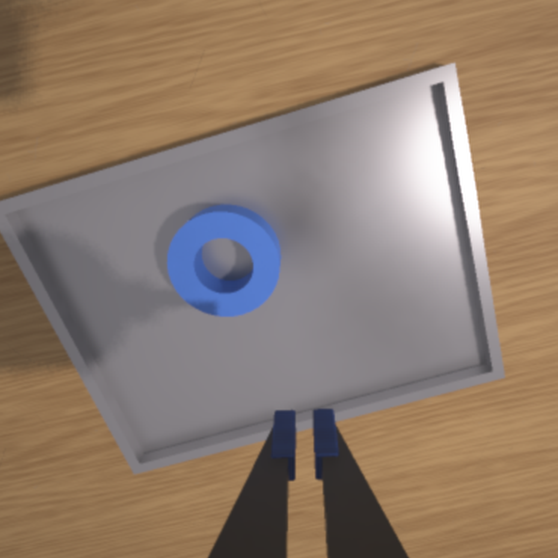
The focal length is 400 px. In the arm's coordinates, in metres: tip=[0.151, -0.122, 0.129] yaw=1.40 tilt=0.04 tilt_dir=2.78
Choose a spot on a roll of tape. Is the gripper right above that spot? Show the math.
Roll of tape: pixel (213, 287)
Spot straight below the gripper: (300, 297)
Error right in the picture ≈ -0.048 m
Error up in the picture ≈ 0.015 m
Picture right, in the arm's axes = (cos(yaw), sin(yaw)) = (cos(1.40), sin(1.40)) = (0.170, 0.985)
Picture up, in the arm's axes = (-sin(yaw), cos(yaw)) = (-0.985, 0.170)
Move = error right * picture right + error up * picture up = -0.048 * (0.170, 0.985) + 0.015 * (-0.985, 0.170) = (-0.023, -0.045) m
Goal = tip + move = (0.151, -0.122) + (-0.023, -0.045) = (0.128, -0.167) m
Distance to move = sqrt((-0.023)^2 + (-0.045)^2) = 0.051 m
Lined up (within 0.02 m)? 0.051 >= 0.02, so no
